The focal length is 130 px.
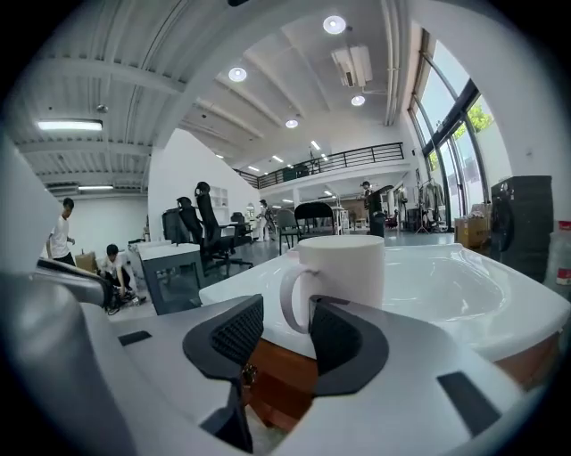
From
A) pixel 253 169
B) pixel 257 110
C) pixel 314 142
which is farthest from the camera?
pixel 253 169

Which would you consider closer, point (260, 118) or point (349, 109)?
point (349, 109)

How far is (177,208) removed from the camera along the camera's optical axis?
1.862 m

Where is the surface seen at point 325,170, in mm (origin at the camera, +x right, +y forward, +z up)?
(1758, 5713, 2663)

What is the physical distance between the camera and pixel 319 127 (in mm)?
5281

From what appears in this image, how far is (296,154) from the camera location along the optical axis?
6.384 metres

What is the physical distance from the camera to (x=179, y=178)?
2513 mm

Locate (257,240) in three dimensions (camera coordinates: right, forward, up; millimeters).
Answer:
(-1026, 4692, -420)

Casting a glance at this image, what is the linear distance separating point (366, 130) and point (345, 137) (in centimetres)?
95.8

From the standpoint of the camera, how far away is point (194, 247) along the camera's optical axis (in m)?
0.869

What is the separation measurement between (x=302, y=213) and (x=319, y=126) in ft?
20.003

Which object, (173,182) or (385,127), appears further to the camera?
(385,127)

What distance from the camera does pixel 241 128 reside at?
553.0 centimetres

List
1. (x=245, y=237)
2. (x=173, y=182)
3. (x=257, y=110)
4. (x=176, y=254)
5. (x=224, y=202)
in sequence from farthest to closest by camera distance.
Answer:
(x=257, y=110) → (x=224, y=202) → (x=173, y=182) → (x=245, y=237) → (x=176, y=254)

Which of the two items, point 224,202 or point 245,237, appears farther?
point 224,202

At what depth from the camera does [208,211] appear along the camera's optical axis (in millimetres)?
1353

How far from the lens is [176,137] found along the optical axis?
7.723ft

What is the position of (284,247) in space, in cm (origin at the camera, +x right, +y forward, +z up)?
(-5.3, 312.9, -42.4)

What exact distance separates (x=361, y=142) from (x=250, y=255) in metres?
6.139

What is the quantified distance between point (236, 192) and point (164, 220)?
2.805m

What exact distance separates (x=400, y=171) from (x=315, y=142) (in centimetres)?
391.6

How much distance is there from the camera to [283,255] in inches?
17.37

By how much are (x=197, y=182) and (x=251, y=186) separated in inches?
92.76
